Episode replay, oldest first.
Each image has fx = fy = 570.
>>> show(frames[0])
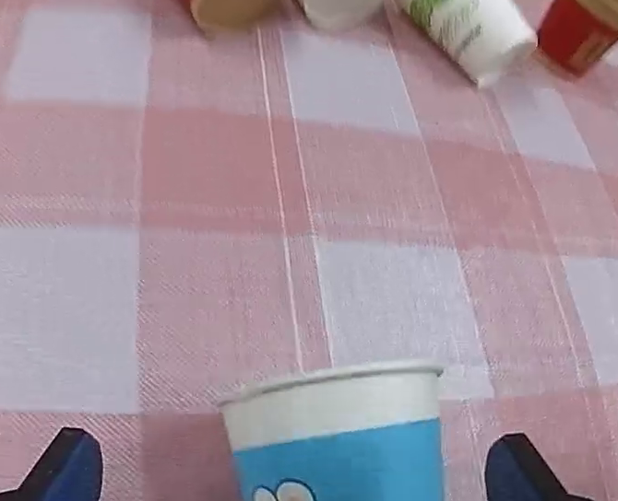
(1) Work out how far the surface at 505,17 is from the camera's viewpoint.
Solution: 12.9 inches
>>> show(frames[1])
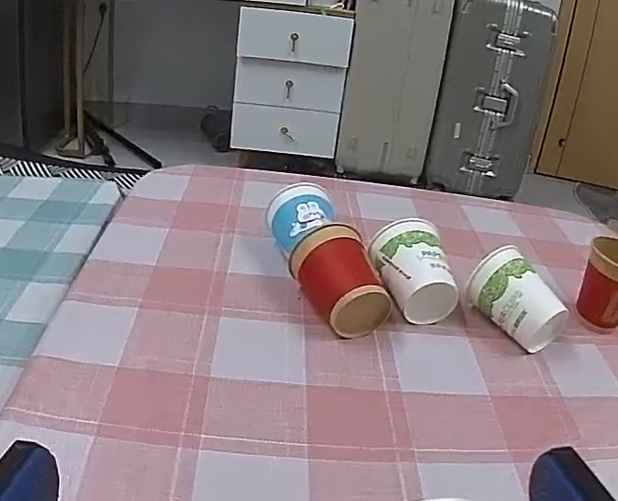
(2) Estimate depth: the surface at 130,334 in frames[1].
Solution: 18.0 inches
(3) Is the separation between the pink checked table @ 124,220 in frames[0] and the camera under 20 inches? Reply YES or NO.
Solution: YES
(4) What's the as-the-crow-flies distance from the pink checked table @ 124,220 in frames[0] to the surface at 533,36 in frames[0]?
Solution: 11.0 inches
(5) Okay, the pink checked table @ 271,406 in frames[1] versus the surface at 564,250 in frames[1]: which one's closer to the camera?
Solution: the pink checked table @ 271,406 in frames[1]
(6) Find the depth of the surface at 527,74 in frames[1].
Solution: 67.2 inches
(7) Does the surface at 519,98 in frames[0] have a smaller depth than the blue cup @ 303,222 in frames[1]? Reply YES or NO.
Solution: YES
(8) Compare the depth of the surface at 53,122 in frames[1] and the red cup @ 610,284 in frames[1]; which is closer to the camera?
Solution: the red cup @ 610,284 in frames[1]
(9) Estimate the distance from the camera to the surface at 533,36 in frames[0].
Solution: 13.2 inches
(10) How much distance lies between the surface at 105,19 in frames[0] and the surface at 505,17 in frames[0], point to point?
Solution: 9.7 inches
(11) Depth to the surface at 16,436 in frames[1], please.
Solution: 13.4 inches
